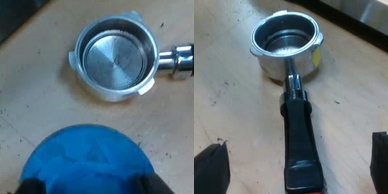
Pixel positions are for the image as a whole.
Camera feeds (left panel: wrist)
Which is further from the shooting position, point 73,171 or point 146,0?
point 146,0

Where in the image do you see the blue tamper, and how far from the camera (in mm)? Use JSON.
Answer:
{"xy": [87, 152], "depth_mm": 124}

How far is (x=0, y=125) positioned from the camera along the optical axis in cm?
28.6

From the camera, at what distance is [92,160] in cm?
12.2

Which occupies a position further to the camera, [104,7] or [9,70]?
[104,7]

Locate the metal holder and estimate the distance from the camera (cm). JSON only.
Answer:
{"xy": [117, 57], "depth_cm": 29.7}

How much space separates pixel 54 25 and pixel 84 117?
0.082 metres

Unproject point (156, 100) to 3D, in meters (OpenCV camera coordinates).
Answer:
(0.047, 0.003, 0.310)

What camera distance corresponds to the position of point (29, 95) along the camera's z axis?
0.297 m

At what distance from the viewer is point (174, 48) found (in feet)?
0.993

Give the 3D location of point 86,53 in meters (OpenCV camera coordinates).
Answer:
(-0.008, -0.033, 0.290)

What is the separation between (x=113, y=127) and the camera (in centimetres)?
29.8

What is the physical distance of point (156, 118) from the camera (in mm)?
305

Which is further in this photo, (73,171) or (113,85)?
(113,85)

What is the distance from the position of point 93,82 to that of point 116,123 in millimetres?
44

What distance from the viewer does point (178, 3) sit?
341mm

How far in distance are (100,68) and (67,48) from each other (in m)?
0.038

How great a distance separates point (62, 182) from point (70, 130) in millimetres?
23

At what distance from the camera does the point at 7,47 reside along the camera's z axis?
0.307 m
